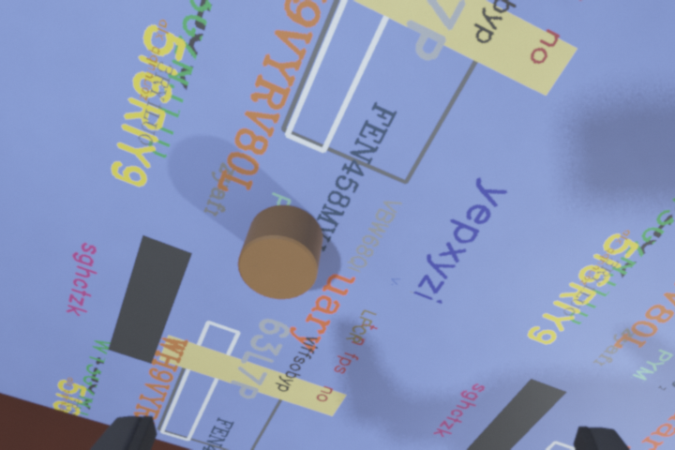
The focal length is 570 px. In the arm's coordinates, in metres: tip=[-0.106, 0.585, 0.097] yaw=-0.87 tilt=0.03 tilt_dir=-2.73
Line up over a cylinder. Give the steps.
Cylinder: at (281, 252)
Where the gripper would land: (373, 179)
Error right in the image ≈ -0.036 m
Error up in the image ≈ -0.022 m
Image right, in the arm's axes = (cos(yaw), sin(yaw)) = (cos(-0.87), sin(-0.87)) = (0.645, -0.764)
Image up, in the arm's axes = (-sin(yaw), cos(yaw)) = (0.764, 0.645)
Move = error right * image right + error up * image up = -0.036 * (0.645, -0.764) + (-0.022) * (0.764, 0.645) = (-0.040, 0.013) m
Goal = tip + move = (-0.106, 0.585) + (-0.040, 0.013) = (-0.146, 0.598) m
Length of the move = sqrt((-0.040)^2 + 0.013^2) = 0.042 m
Lined up before moving (within 0.02 m)? 0.042 >= 0.02, so no
